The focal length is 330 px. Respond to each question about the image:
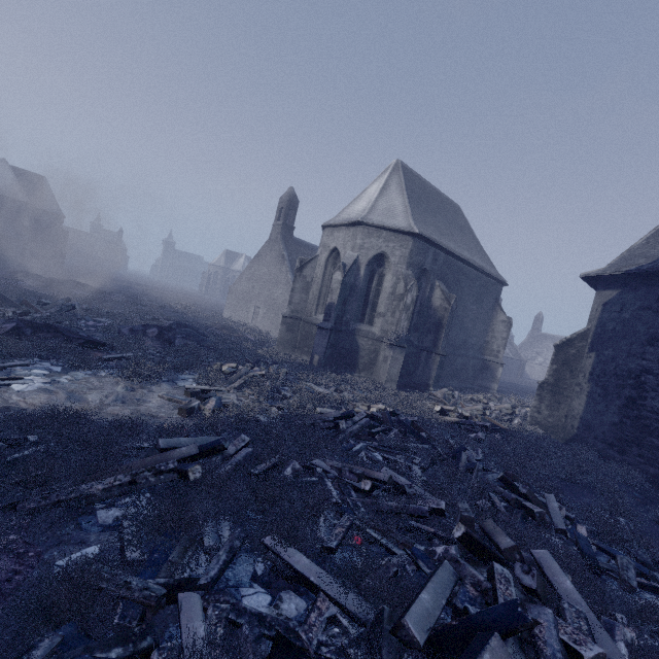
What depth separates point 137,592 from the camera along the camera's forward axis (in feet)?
9.59

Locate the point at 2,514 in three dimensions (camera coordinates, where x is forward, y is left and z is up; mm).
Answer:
(3605, 3577, -2022)

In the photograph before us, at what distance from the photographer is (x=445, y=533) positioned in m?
4.77

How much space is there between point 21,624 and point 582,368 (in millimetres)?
17496

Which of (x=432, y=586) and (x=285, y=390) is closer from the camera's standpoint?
(x=432, y=586)

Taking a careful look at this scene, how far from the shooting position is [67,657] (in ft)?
7.75

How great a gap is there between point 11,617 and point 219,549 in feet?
5.58

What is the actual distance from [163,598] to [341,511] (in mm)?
2434

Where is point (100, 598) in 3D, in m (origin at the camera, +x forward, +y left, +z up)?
(2.85, 1.98, -2.33)

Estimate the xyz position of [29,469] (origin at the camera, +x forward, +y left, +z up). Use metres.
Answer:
(4.02, 3.66, -1.70)

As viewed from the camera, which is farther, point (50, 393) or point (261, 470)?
point (50, 393)

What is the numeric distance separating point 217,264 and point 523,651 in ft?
275

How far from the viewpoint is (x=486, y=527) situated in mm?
5125

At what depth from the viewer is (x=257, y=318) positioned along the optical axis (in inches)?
1164

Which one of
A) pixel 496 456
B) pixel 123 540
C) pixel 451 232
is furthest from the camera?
pixel 451 232

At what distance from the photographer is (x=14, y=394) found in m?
6.43

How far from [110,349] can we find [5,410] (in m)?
5.62

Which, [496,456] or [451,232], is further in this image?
[451,232]

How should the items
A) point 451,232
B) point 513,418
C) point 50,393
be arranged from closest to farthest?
point 50,393 < point 513,418 < point 451,232

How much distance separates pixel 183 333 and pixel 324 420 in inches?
369

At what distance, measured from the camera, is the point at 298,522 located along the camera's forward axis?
14.7ft

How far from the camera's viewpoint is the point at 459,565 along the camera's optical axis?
412 centimetres

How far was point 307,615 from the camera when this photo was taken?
3139mm
